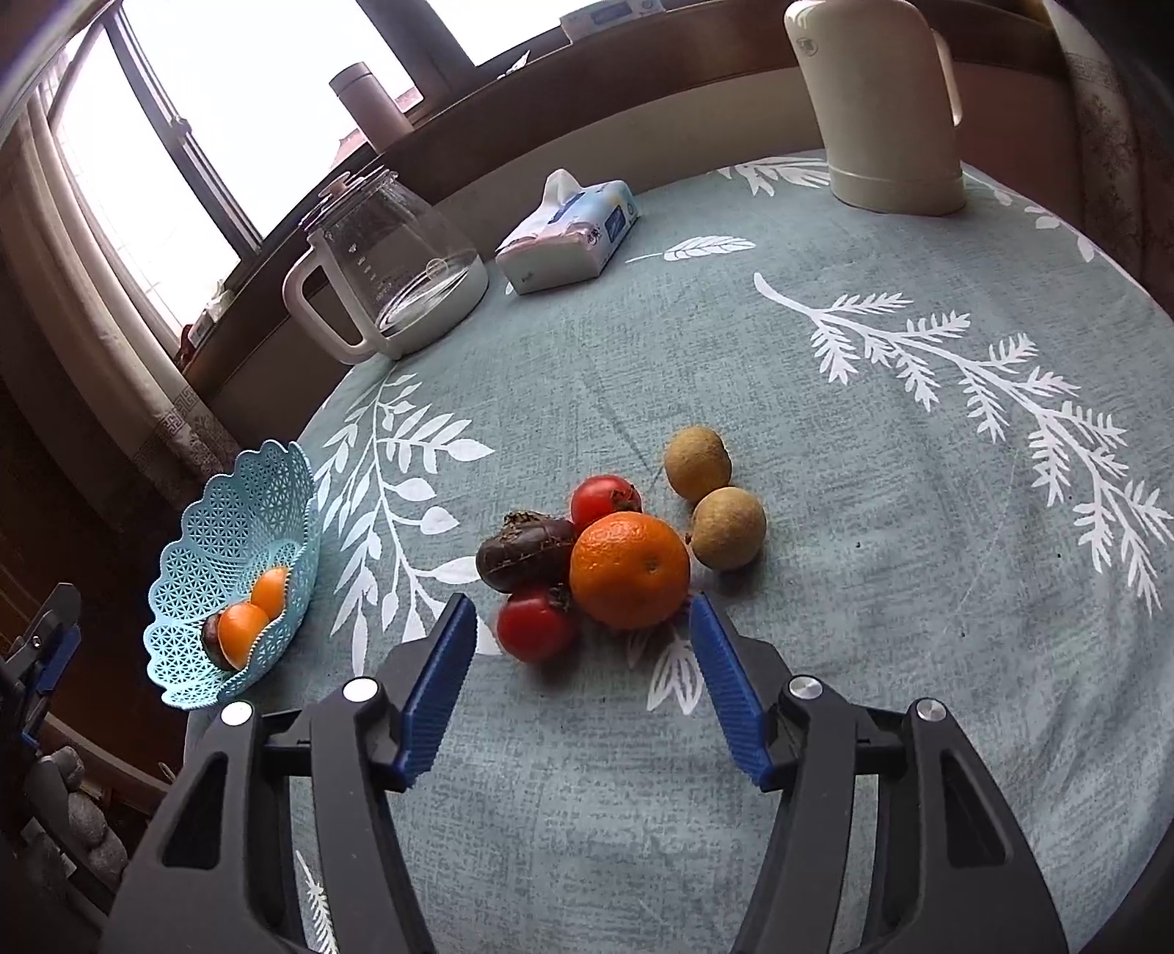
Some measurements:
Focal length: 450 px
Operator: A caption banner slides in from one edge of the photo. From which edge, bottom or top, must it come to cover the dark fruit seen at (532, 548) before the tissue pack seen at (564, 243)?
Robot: bottom
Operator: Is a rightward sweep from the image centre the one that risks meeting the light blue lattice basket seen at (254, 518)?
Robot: no
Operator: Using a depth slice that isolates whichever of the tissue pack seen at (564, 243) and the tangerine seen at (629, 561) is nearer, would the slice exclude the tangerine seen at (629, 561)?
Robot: no
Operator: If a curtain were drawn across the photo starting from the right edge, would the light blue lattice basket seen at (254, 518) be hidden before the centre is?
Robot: no
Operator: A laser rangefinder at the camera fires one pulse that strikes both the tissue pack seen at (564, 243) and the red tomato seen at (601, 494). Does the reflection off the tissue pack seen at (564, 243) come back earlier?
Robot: no
